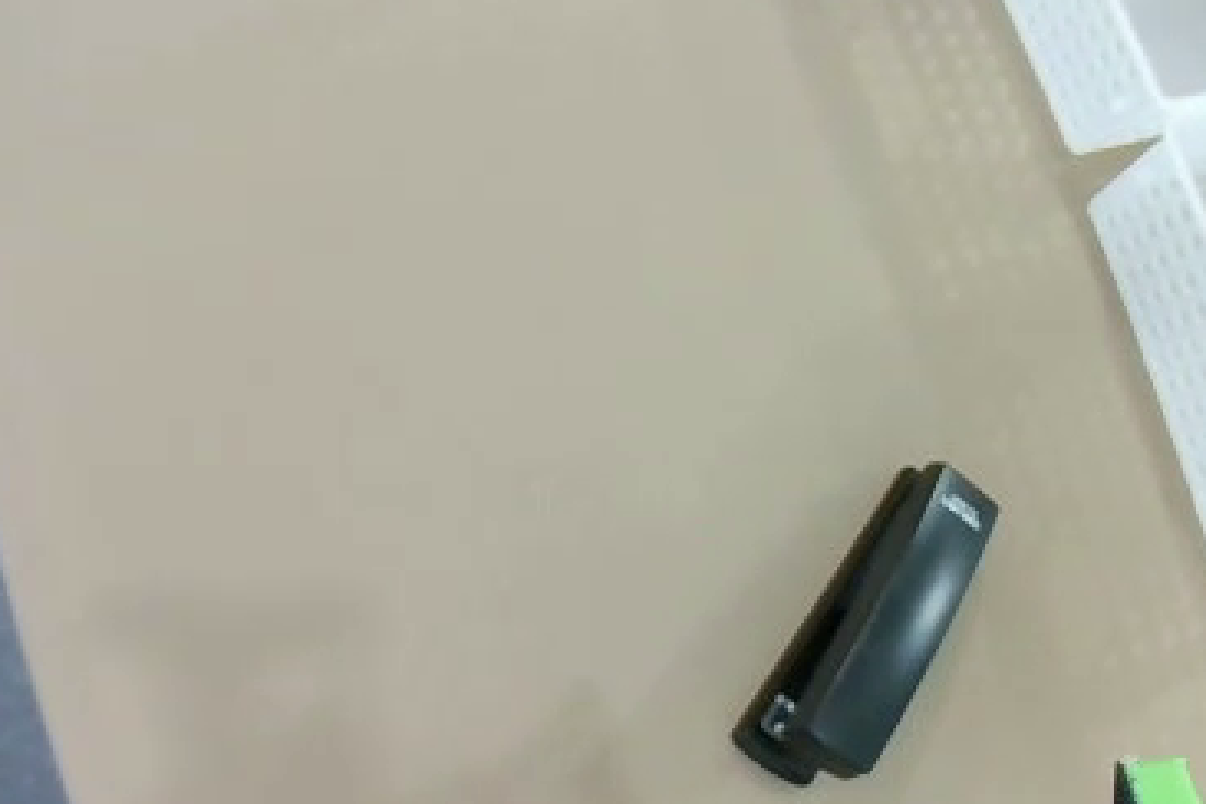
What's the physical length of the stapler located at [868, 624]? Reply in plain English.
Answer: It comes to about 120 mm.
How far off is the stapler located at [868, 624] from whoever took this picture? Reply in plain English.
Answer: That's 378 mm.
